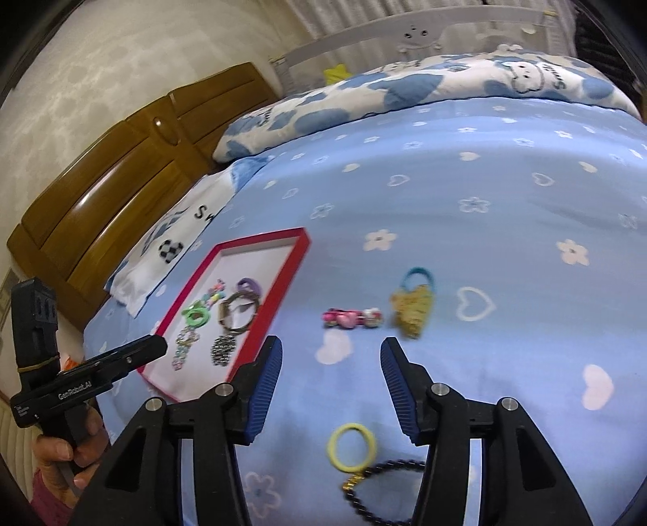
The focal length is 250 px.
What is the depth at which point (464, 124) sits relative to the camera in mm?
454

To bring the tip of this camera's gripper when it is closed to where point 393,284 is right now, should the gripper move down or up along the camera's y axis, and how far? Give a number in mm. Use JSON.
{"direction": "up", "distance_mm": 29}

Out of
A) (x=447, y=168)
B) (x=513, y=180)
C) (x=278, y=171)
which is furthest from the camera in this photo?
(x=278, y=171)

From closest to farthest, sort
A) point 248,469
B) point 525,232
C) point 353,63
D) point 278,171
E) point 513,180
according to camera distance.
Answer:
point 248,469 < point 525,232 < point 513,180 < point 278,171 < point 353,63

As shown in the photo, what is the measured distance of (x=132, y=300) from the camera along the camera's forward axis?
0.508 meters

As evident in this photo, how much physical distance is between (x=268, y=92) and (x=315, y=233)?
1547 millimetres

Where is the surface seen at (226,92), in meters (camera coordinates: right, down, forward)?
(-0.593, -1.071, 1.055)

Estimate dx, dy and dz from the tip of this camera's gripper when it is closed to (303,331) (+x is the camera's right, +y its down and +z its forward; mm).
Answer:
(-28, 21, 131)

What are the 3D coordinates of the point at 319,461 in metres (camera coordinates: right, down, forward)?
(-0.007, 0.143, 0.155)

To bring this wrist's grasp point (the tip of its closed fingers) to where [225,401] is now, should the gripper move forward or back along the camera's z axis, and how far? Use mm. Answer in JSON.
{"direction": "back", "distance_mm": 60}

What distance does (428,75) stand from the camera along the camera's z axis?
1.997 feet

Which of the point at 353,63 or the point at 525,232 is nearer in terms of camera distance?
the point at 525,232

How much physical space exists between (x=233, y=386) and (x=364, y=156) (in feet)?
1.786

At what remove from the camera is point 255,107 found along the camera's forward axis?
1.230m

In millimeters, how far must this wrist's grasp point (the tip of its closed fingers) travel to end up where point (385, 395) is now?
88

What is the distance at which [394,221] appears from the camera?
32.2 centimetres

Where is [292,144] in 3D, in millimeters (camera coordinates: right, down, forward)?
(-138, -505, 848)

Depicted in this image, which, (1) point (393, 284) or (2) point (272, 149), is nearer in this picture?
(1) point (393, 284)

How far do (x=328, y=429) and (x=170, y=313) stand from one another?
1.088ft

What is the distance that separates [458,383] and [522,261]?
0.145 m

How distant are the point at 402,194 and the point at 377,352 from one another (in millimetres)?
251

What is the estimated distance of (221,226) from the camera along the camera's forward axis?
59.0 centimetres

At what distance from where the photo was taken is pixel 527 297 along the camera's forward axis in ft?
0.572

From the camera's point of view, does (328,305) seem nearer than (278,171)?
Yes

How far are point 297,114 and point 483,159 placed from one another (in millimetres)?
806

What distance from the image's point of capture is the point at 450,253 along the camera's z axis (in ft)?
0.813

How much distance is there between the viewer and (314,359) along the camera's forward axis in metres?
0.229
